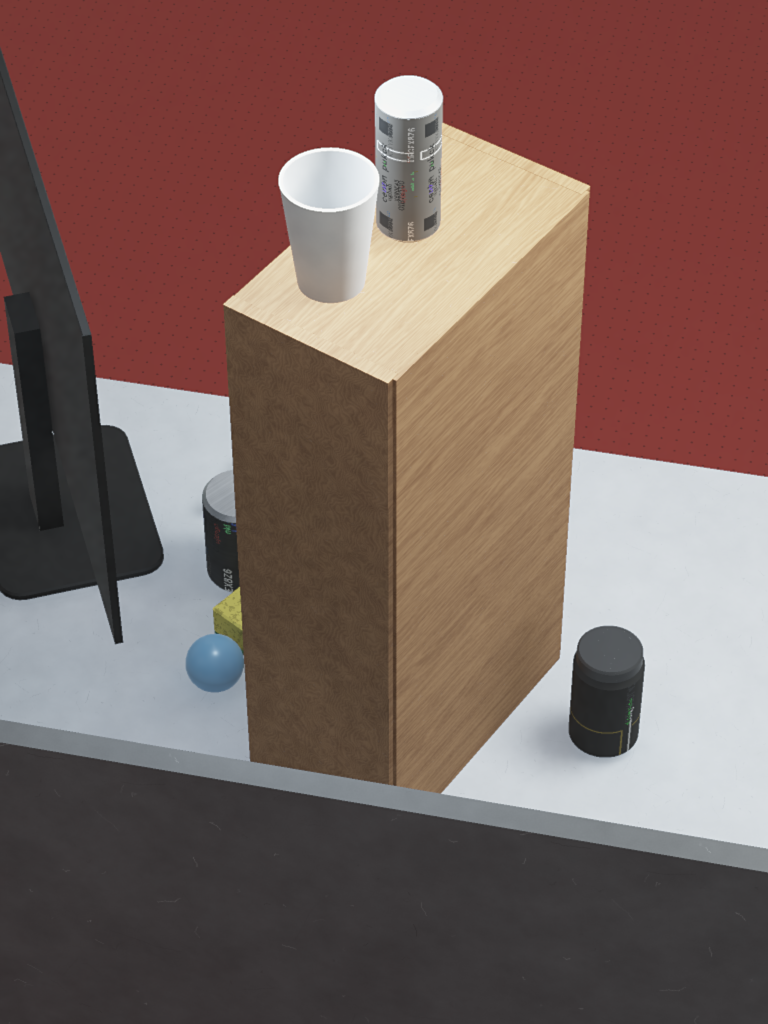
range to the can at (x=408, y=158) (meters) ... 2.23
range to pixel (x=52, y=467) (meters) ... 2.81
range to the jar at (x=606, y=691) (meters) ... 2.60
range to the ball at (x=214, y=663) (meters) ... 2.69
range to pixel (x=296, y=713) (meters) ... 2.55
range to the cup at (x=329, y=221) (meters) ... 2.17
